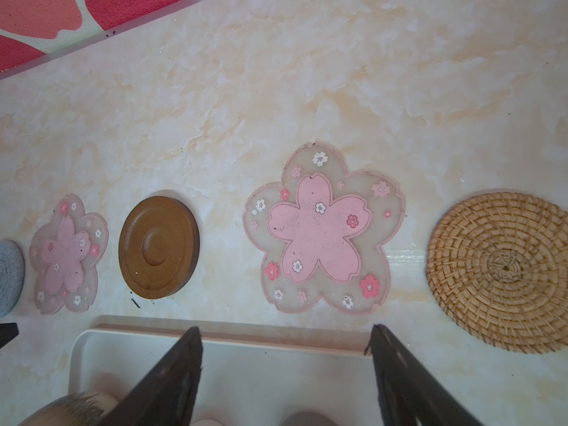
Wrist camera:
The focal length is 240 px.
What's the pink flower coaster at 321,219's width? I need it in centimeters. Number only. 14.0
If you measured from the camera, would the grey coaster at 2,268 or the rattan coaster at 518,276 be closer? rattan coaster
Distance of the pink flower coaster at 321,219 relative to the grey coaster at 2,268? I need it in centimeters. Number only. 48.8
